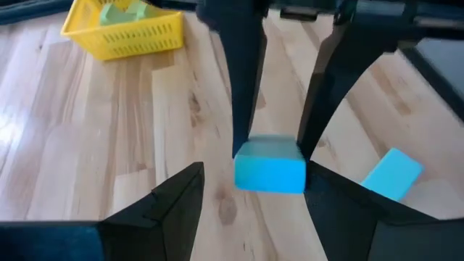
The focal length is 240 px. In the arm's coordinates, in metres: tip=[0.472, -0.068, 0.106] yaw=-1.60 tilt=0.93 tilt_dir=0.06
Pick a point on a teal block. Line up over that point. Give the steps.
Teal block: pixel (270, 159)
Going straight down, the gripper lands at: (255, 173)
Offset right in the picture ~ 0.007 m
Offset up in the picture ~ -0.001 m
Picture right, in the arm's axes = (cos(yaw), sin(yaw)) = (cos(-1.60), sin(-1.60)) = (-0.029, -1.000)
Picture up, in the arm's axes = (-sin(yaw), cos(yaw)) = (1.000, -0.029)
Move = offset right * picture right + offset up * picture up = 0.007 * (-0.029, -1.000) + (-0.001) * (1.000, -0.029) = (-0.001, -0.007) m
New position = tip + move = (0.472, -0.068) + (-0.001, -0.007) = (0.471, -0.075) m
Distance to move = sqrt((-0.001)**2 + (-0.007)**2) = 0.007 m
Lined up to begin with (within 0.02 m)? 0.007 < 0.02, so yes
